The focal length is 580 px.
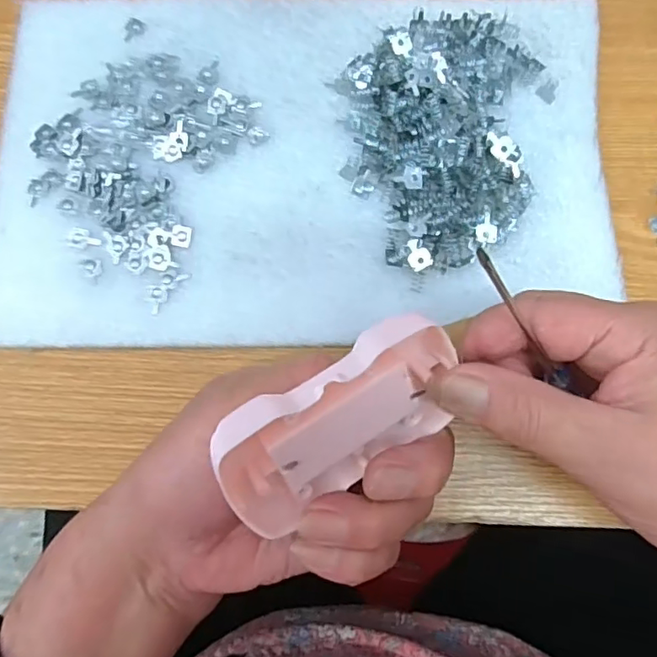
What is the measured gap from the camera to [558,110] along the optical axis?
0.286 m

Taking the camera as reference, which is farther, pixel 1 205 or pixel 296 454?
pixel 1 205

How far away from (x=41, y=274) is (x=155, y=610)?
0.163 meters

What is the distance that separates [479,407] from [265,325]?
0.399ft

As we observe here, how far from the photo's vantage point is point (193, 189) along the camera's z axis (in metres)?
0.293

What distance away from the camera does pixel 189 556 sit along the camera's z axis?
224mm

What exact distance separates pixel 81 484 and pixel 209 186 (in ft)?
0.505

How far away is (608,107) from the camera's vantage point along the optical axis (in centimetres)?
29.2

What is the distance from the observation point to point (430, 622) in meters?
0.341

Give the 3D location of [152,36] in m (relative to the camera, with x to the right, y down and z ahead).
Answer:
(-0.092, -0.156, 0.310)

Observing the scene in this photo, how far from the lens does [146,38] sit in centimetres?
31.0

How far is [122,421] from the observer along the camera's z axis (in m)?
0.283

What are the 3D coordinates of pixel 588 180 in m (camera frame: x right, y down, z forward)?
(0.131, -0.075, 0.280)

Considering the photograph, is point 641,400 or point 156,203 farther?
point 156,203

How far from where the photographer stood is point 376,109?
0.280m

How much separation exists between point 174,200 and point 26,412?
12.3cm

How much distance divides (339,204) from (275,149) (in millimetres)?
44

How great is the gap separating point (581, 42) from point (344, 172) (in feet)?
0.480

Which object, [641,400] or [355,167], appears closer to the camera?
[641,400]

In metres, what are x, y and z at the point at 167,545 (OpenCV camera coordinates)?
(-0.059, 0.080, 0.222)

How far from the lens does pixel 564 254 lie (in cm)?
27.4
